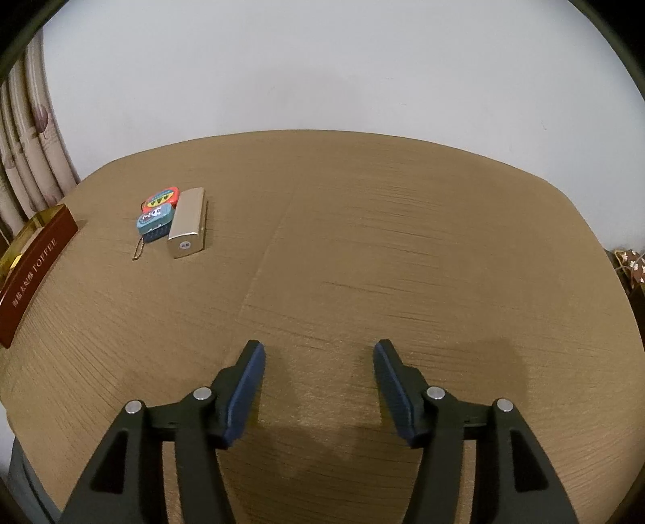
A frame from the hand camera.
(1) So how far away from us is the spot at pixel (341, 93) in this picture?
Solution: Around 283 millimeters.
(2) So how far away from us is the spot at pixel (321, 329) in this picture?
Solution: Around 140 millimeters.
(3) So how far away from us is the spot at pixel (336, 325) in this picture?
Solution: Around 142 millimeters.
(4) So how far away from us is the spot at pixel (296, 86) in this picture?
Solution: Around 290 millimeters.
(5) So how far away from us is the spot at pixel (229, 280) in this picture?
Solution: Around 165 millimeters.
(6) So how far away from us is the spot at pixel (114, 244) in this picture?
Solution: Around 205 millimeters.
